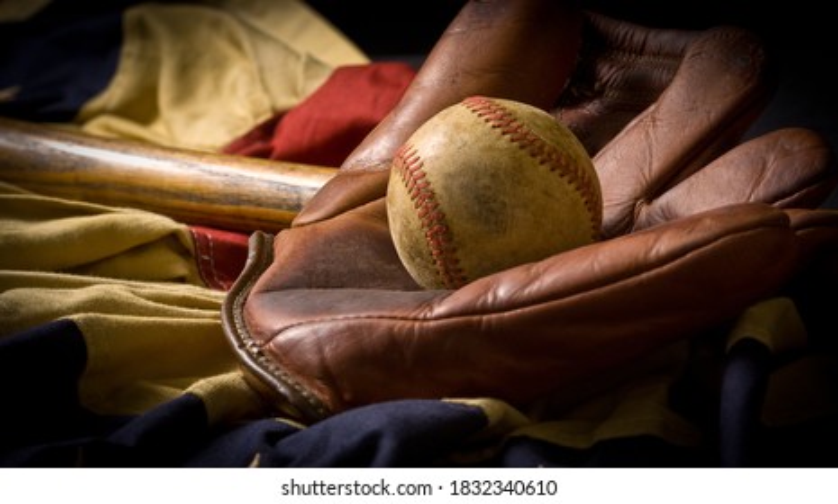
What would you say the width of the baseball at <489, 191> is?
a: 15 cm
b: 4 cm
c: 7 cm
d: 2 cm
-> c
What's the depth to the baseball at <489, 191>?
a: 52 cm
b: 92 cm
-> a
